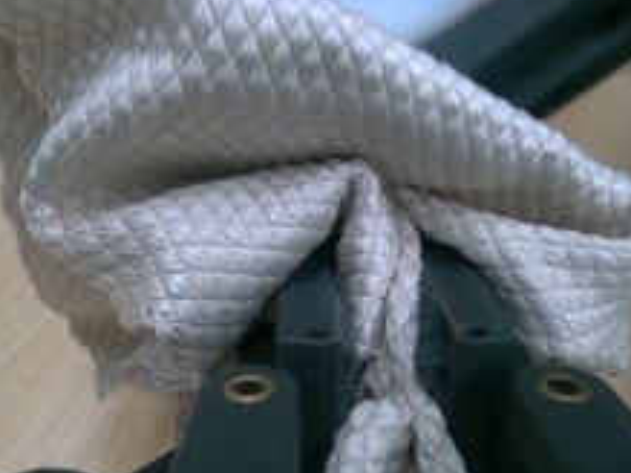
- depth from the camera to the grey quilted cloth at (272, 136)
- Approx. 3.4 inches
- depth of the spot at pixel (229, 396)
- Approx. 2.7 inches
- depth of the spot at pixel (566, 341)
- Approx. 3.4 inches
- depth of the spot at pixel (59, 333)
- Approx. 7.2 inches
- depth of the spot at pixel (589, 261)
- Approx. 3.5 inches
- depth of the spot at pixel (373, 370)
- Approx. 3.3 inches
